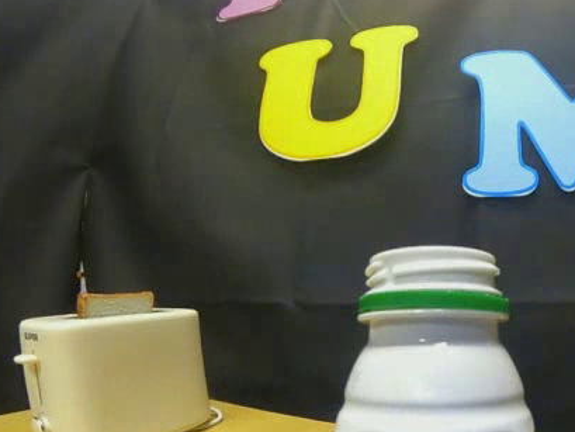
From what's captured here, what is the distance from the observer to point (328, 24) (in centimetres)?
87.9

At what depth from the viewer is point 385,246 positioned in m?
0.691

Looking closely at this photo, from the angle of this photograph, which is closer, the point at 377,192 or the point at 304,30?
the point at 377,192

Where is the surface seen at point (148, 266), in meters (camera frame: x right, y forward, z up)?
(-0.312, 0.992, -0.110)

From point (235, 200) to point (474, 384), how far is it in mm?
811

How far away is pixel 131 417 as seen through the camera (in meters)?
0.454

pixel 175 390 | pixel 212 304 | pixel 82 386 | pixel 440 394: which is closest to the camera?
pixel 440 394

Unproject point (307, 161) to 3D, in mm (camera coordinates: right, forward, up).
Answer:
(30, 811, 110)

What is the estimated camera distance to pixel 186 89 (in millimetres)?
1064

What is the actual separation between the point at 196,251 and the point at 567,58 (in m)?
0.770

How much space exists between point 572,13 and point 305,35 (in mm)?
509

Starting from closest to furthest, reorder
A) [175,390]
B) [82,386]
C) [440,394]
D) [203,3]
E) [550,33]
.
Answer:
[440,394]
[82,386]
[175,390]
[550,33]
[203,3]

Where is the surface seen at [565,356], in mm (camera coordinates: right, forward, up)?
(368, 506, -209)

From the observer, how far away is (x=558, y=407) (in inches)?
19.42

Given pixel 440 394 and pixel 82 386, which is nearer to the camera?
pixel 440 394

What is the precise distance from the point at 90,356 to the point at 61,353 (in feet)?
0.116

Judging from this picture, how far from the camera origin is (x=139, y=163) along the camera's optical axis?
3.574 feet

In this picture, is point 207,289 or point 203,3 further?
point 203,3

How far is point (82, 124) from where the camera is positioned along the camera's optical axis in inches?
45.10

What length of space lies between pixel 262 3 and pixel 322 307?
2.715ft

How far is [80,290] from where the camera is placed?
1098mm

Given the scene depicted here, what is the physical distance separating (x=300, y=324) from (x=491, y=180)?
1.317 ft

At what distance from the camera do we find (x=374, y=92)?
0.772 metres
